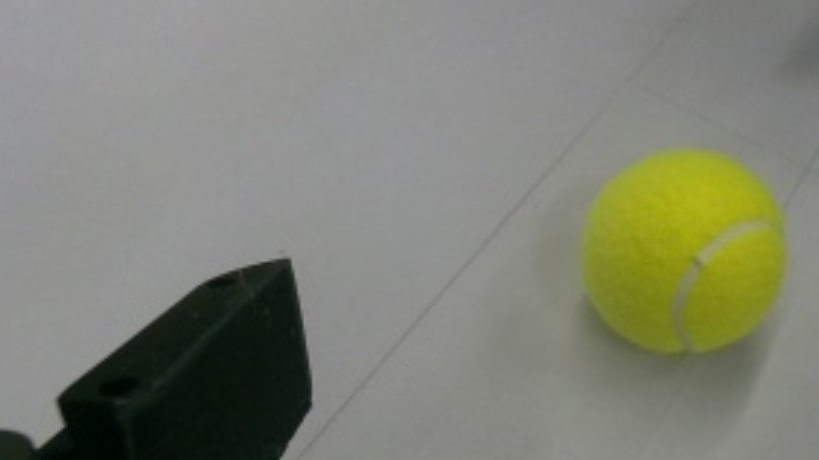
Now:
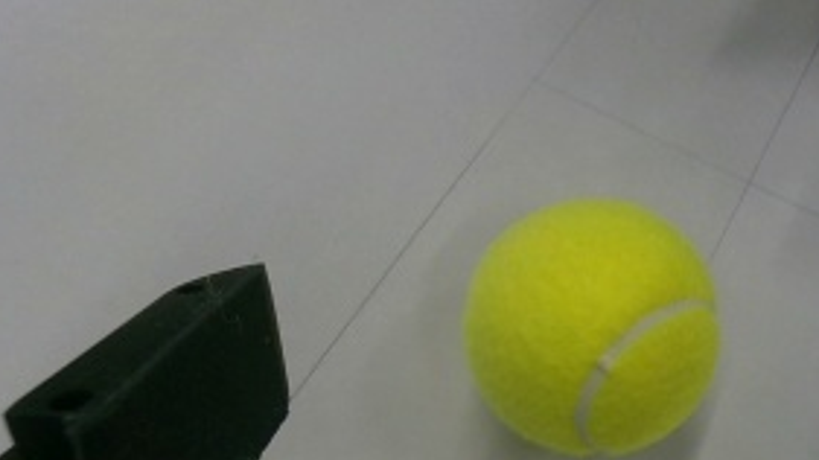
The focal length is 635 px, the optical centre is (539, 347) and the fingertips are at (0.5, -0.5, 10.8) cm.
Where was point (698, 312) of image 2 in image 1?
[771, 232]
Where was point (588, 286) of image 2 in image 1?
[689, 201]
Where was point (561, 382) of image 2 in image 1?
[665, 273]
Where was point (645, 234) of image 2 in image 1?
[733, 171]
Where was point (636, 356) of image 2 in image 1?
[725, 254]
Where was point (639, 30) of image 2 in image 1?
[717, 45]
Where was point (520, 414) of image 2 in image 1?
[629, 304]
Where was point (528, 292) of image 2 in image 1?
[643, 205]
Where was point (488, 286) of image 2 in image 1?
[608, 206]
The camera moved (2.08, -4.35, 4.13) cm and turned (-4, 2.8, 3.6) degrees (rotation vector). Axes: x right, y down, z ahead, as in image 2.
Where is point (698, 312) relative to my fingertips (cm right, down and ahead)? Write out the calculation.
Same point in image 1: (771, 232)
Lens distortion: small
With the camera's turn undone = (771, 232) rotated by (4, -2.8, -3.6) degrees = (731, 174)
Disparity in y = 174 - 312 = -138 px
Pixels from centre = 174 - 347 = -173 px
Depth = (focal length * move down - pixels from centre * move ahead) / disparity = (635 * (-4.35) - (-173) * 4.13) / (-138) = (-2762.25 - (-714.49)) / (-138) = -2047.76 / (-138) = 14.8 cm
Right of the camera = (x - centre x) * depth / focal length = (698 - 539) * 14.8 / 635 = 3.7 cm
Down from the camera = (y - centre y) * depth / focal length = (312 - 347) * 14.8 / 635 = -0.8 cm
Offset = (right, down, depth) - fingertips = (3.7, -0.8, 14.8) - (0.5, -0.5, 10.8) = (3.2, -0.3, 4.0) cm
Between the fingers? no
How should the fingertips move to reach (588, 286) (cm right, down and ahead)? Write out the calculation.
Same point in image 1: (689, 201)
Lens distortion: small
With the camera's turn undone = (689, 201) rotated by (4, -2.8, -3.6) degrees = (648, 147)
Disparity in y = 147 - 286 = -139 px
Pixels from centre = 147 - 347 = -200 px
Depth = (focal length * move down - pixels from centre * move ahead) / disparity = (635 * (-4.35) - (-200) * 4.13) / (-139) = (-2762.25 - (-826)) / (-139) = -1936.25 / (-139) = 13.9 cm
Right of the camera = (x - centre x) * depth / focal length = (588 - 539) * 13.9 / 635 = 1.1 cm
Down from the camera = (y - centre y) * depth / focal length = (286 - 347) * 13.9 / 635 = -1.3 cm
Offset = (right, down, depth) - fingertips = (1.1, -1.3, 13.9) - (0.5, -0.5, 10.8) = (0.6, -0.8, 3.1) cm
Between the fingers? no
